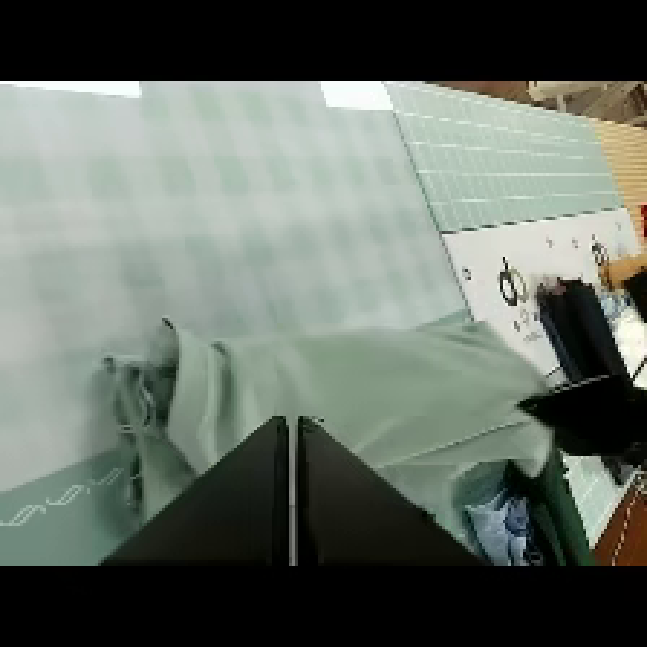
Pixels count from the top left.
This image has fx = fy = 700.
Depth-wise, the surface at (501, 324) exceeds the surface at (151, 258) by 17.9in.
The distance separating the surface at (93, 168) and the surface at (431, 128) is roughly 25.7in.
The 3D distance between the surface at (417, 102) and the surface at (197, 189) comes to 21.4in.
